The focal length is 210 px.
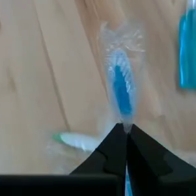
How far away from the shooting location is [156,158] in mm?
68

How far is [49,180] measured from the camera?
0.036 m

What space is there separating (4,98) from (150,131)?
151 mm

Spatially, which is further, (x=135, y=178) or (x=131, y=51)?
(x=131, y=51)

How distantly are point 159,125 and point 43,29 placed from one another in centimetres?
15.6

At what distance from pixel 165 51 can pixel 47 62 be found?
0.118m

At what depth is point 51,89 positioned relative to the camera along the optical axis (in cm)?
21.4

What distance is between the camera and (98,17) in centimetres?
21.8

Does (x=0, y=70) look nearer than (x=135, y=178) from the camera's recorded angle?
No

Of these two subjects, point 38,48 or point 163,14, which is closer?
point 163,14

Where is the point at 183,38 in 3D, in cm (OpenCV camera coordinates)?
(7.5, -5.2, 18.1)

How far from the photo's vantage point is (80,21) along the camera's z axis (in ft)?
0.726

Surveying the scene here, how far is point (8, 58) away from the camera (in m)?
0.230

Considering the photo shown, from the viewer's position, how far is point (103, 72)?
0.206 meters

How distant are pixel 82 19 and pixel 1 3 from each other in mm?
102

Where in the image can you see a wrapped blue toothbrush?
[122,85]

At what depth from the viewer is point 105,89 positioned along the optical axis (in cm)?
20.2

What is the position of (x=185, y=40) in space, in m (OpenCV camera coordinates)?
(0.076, -0.050, 0.180)
